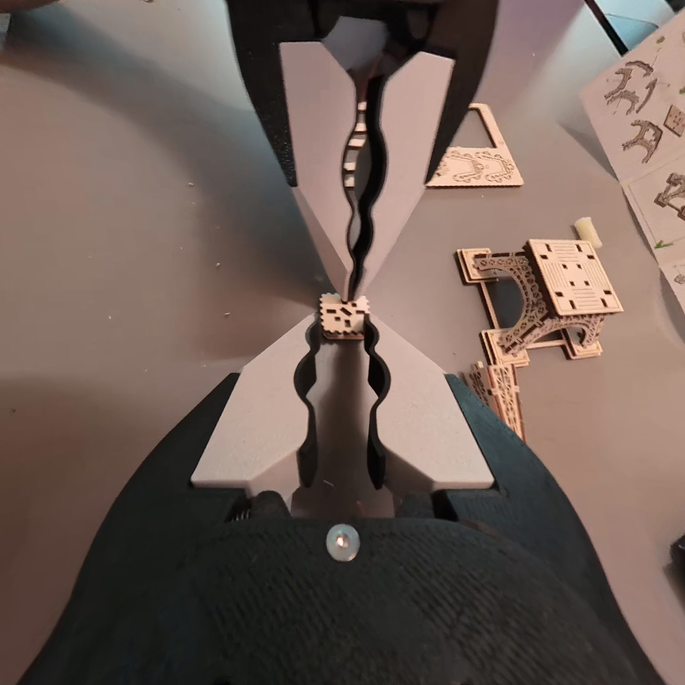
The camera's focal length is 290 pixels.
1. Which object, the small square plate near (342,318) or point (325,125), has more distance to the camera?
Farther: the small square plate near (342,318)
